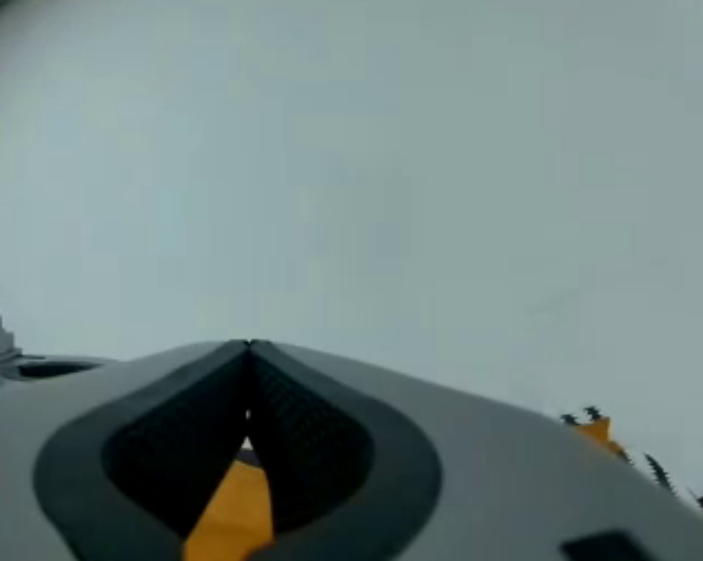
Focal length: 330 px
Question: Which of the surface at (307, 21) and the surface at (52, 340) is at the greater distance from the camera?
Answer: surface at (52, 340)

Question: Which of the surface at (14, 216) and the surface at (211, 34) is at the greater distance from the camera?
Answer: surface at (14, 216)

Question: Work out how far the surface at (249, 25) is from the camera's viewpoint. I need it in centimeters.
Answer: 73.8

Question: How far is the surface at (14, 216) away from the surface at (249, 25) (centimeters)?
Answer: 121.4

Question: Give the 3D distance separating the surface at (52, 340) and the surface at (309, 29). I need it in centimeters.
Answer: 139.2

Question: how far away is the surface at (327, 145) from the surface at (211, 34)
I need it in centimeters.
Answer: 52.0

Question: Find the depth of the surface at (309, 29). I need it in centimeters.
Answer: 73.5

